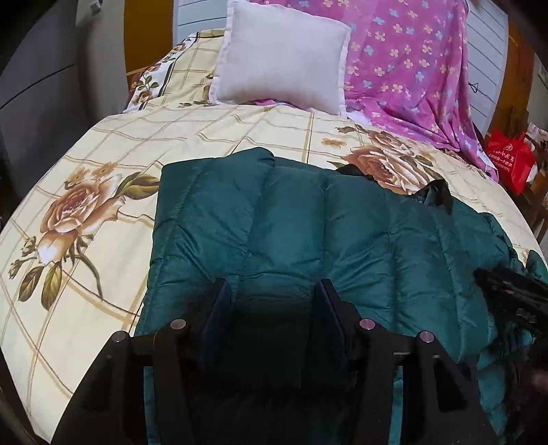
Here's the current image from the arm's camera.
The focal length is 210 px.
The spot at (376,108) lies at roughly sixty-six centimetres from the camera.
The spot at (339,77) lies at roughly fifty centimetres from the camera.
The spot at (363,393) lies at roughly four centimetres from the camera.
The spot at (172,301) lies at roughly ten centimetres from the camera.
The spot at (294,274) lies at roughly eleven centimetres from the camera.
